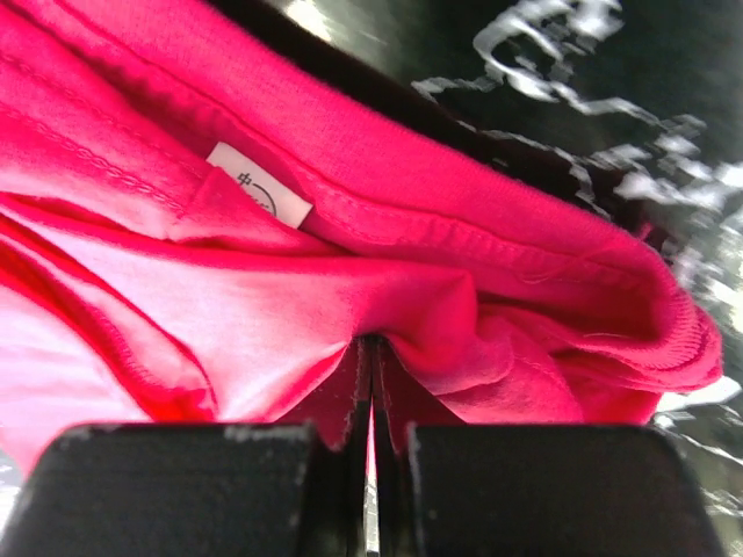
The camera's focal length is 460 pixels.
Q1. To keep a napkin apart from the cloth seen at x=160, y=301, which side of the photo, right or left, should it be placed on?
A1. Right.

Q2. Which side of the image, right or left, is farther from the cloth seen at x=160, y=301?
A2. Right.

